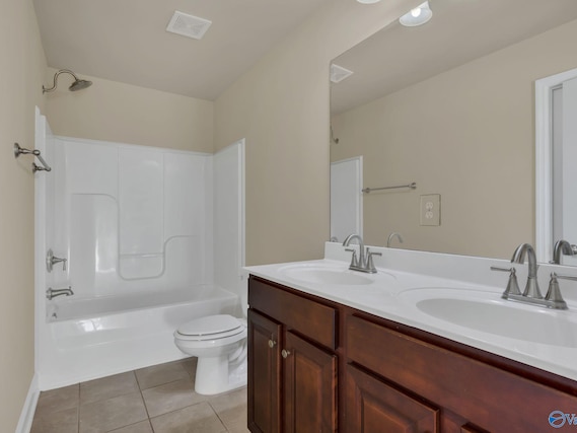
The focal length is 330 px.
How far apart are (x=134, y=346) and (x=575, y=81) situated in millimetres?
2975

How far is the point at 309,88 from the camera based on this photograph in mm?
2105

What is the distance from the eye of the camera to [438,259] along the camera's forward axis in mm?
1394

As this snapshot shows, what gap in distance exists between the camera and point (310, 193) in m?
2.11

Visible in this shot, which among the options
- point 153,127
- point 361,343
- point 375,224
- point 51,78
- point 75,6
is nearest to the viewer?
point 361,343

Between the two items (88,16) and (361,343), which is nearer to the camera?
(361,343)

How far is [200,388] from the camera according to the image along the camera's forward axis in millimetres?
2175

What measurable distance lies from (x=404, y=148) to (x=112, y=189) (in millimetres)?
2794

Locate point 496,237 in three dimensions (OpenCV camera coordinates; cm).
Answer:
(78, 8, 123)

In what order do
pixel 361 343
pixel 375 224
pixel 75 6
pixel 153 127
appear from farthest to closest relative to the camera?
1. pixel 153 127
2. pixel 75 6
3. pixel 375 224
4. pixel 361 343

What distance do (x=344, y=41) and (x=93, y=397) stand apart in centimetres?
271

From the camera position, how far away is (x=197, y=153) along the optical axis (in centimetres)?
361

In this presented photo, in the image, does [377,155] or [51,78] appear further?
[51,78]

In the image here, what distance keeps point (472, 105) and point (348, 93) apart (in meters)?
0.72

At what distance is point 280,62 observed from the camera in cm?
239

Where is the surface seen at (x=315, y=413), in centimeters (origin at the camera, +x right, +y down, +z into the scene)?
(10, 71, 117)

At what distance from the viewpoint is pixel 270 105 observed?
98.7 inches

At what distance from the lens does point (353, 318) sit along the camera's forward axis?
1.04 m

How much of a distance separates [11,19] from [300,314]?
6.17ft

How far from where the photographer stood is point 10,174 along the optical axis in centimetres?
150

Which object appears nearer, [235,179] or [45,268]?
[45,268]

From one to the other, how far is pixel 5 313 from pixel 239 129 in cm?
217

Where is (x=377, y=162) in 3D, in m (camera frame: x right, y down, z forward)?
(0.47, -0.29, 1.74)
